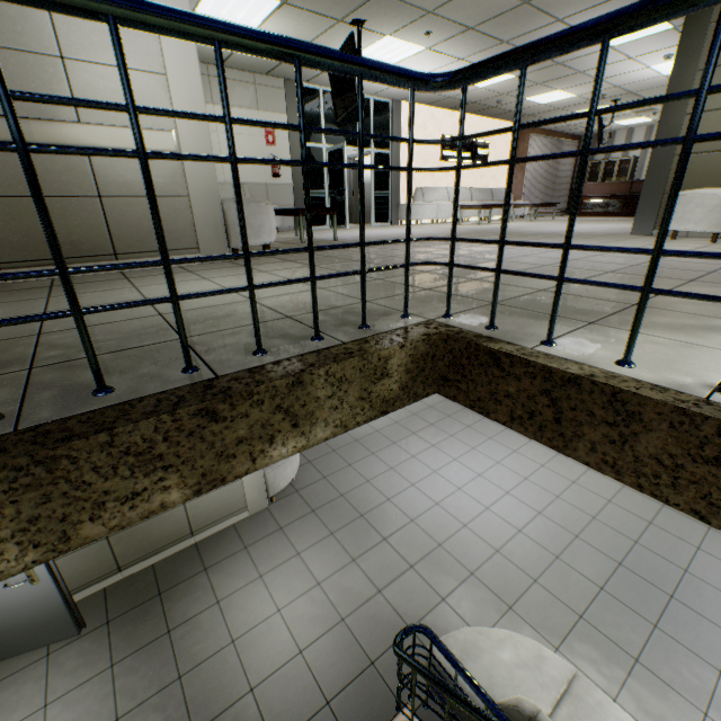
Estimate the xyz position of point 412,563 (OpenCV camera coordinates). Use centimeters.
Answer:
(64, 248, 439)

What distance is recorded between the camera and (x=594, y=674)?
332 centimetres

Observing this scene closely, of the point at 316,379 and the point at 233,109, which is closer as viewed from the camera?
the point at 316,379

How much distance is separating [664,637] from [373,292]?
4528 mm

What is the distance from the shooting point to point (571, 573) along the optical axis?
166 inches

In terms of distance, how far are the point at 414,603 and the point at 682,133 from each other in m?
7.21

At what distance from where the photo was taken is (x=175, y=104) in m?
3.26

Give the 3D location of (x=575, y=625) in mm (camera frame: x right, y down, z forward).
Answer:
(2207, 2728, 3707)

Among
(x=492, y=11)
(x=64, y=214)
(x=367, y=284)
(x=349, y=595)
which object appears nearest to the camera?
(x=367, y=284)

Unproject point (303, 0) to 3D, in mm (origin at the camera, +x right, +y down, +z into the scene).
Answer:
(-823, -5207, 5215)

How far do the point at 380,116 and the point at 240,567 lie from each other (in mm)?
11133

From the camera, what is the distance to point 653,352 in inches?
50.8

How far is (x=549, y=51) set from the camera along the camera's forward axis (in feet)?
3.69

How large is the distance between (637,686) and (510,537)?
1.67m

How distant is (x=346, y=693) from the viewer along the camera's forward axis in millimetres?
3230

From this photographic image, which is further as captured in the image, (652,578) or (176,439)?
(652,578)

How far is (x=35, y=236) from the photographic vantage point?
299cm

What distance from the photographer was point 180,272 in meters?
3.29

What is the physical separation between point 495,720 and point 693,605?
3544mm

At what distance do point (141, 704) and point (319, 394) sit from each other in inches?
155

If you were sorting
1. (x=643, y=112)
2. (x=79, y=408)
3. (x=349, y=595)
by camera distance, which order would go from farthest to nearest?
(x=643, y=112), (x=349, y=595), (x=79, y=408)

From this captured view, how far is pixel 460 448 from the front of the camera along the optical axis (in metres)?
6.45
